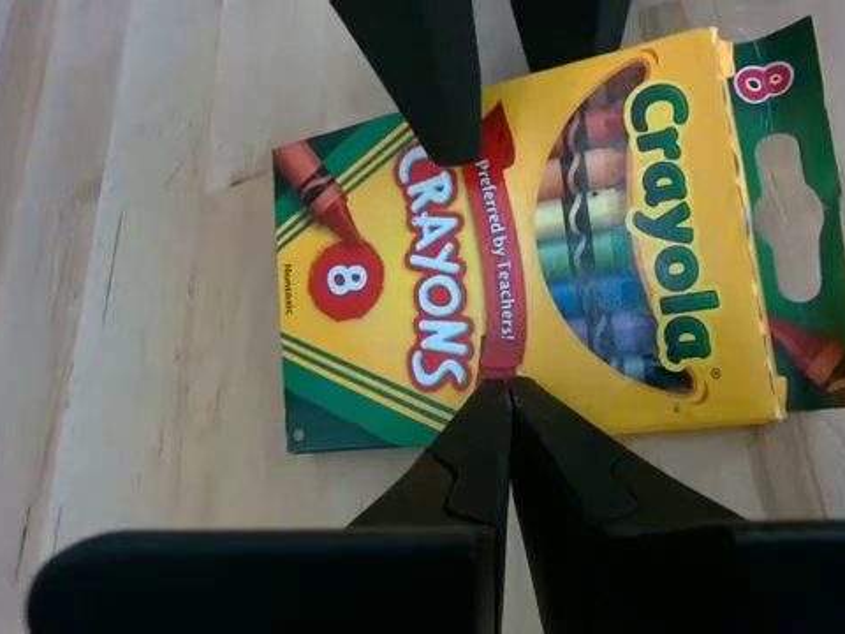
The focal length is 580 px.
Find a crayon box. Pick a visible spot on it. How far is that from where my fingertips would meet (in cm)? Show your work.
Where the fingertips would meet: pixel (520, 413), depth: about 10.9 cm
Crayon box: pixel (557, 263), depth: about 10.0 cm
Forward = object depth - fingertip depth = 10.0 - 10.9 = -0.9 cm
Right of the fingertips: about 0.6 cm
Down from the fingertips: about -2.7 cm
Distance = sqrt(forward^2 + right^2 + down^2) = sqrt((-0.9)^2 + 0.6^2 + (-2.7)^2) = 2.9 cm
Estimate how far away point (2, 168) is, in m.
0.184
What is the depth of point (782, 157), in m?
0.100
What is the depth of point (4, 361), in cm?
15.7
